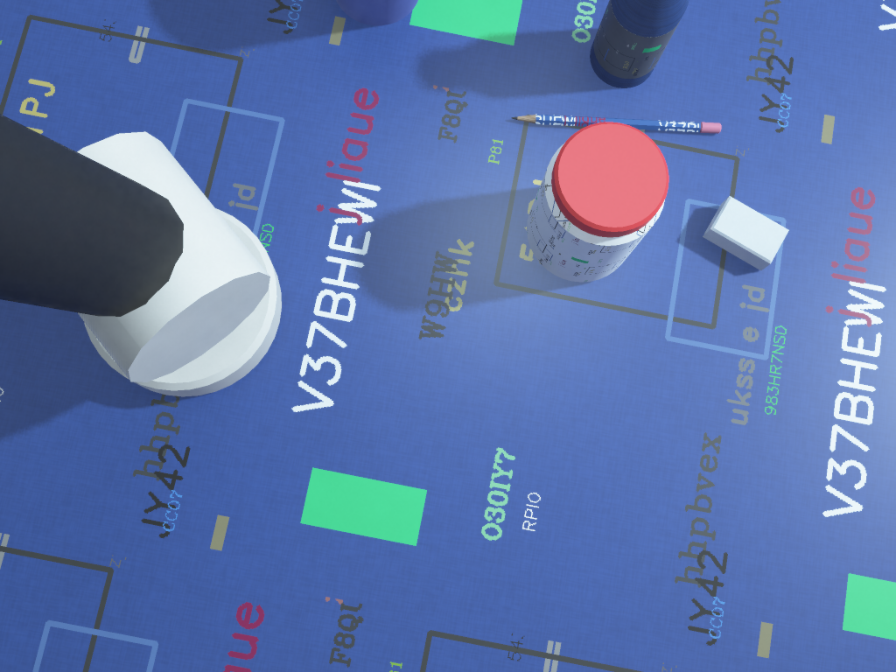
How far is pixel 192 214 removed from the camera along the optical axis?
0.520 m

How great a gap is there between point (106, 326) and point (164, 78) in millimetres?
248

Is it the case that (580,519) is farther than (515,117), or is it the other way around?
(515,117)

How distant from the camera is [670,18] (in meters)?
0.617

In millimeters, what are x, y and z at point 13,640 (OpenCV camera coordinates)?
(-265, 186, 613)

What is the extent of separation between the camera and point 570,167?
1.876ft

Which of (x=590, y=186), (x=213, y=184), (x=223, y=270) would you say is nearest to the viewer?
(x=223, y=270)

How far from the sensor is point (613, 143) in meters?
0.576

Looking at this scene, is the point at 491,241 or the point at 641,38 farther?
the point at 491,241

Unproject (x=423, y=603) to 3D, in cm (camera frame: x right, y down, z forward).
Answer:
(-1.5, 16.7, 62.9)

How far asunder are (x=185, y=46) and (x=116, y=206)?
11.77 inches

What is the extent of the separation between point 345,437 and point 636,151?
254 mm

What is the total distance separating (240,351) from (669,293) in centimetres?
28.5

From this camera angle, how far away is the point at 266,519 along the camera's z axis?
63.5 cm

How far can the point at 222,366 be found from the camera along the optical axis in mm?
617

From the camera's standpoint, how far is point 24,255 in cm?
37.4

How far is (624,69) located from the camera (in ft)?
2.219
